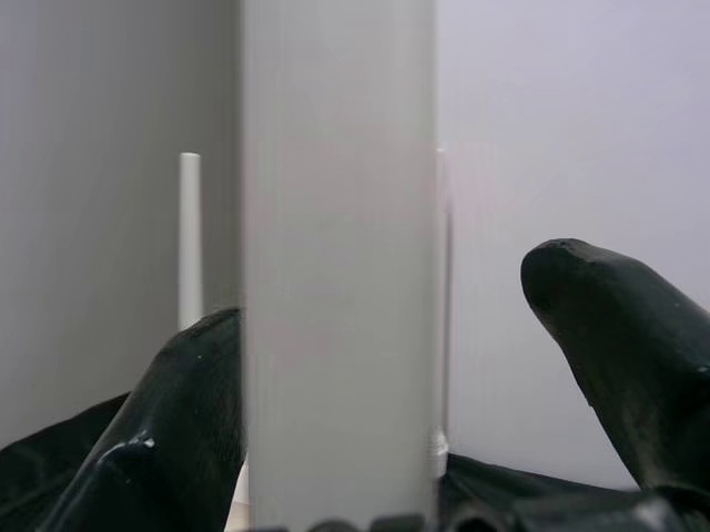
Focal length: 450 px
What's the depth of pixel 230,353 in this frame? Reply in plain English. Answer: Pixel 230,353 sits about 7.7 cm away.
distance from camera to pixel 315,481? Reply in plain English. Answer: 6.8 cm.
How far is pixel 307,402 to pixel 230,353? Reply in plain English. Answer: Around 1.9 cm, point to point.
